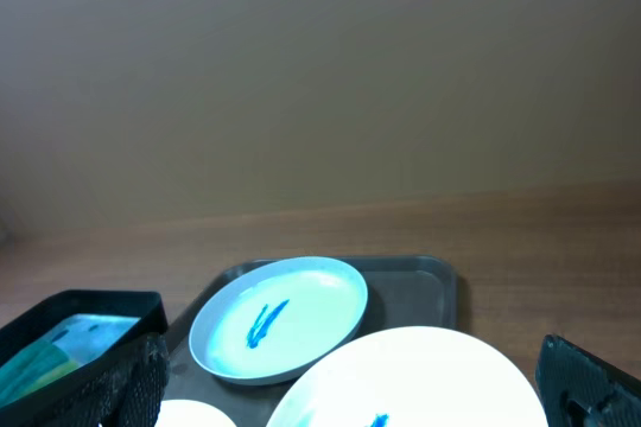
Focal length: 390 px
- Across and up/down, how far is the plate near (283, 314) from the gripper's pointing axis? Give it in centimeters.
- left 7.6 centimeters; down 19.9 centimeters
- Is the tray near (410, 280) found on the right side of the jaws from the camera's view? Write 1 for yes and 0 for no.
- 1
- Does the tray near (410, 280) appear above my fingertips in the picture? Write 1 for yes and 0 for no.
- 1
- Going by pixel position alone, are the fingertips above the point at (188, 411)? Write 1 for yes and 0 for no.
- 1
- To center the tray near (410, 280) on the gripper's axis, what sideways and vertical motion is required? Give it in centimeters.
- right 6.2 centimeters; down 17.5 centimeters
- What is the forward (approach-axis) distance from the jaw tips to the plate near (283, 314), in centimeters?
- 25.6 centimeters
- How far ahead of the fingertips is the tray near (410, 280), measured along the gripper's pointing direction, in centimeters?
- 28.6 centimeters
